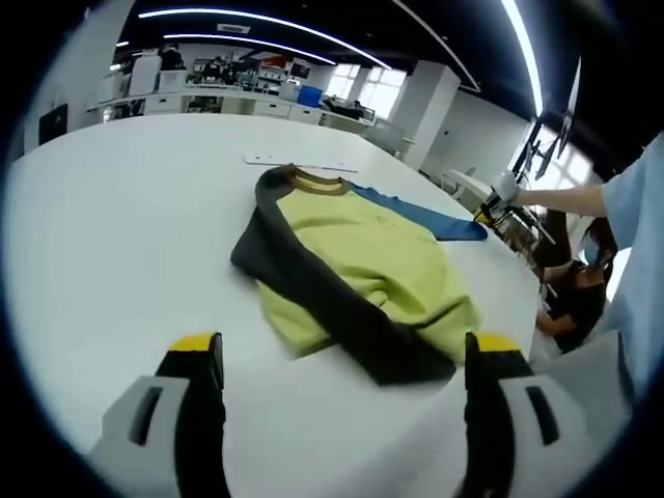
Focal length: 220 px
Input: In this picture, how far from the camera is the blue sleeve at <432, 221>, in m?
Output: About 0.465 meters from the camera.
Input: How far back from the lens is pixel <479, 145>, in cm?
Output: Depth: 375.4 centimeters.
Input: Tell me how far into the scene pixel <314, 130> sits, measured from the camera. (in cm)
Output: It's roughly 86.9 centimeters from the lens.
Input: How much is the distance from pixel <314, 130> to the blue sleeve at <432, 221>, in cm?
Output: Just about 68.3 centimeters.
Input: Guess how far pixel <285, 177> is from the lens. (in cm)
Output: Approximately 34.3 centimeters.
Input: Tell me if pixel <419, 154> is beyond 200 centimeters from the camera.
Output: Yep.
